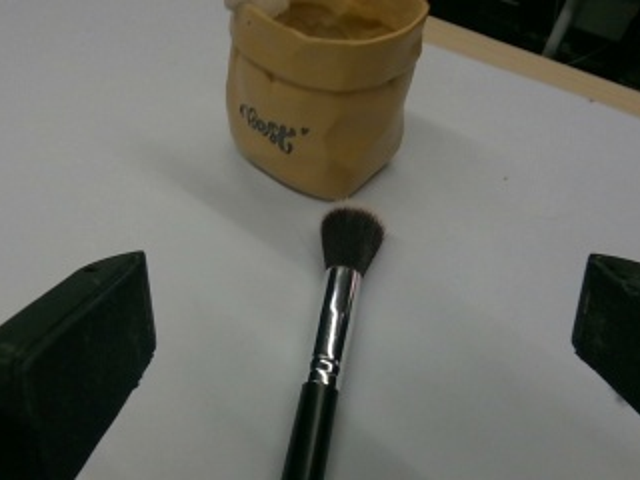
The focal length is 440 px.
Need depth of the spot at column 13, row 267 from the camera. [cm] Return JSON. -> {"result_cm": 17.0}
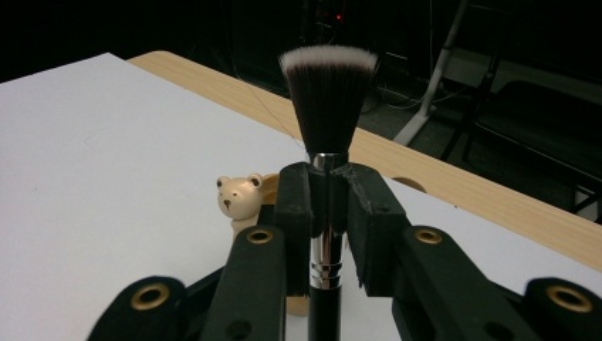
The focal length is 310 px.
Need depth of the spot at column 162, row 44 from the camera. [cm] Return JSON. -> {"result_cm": 143.4}
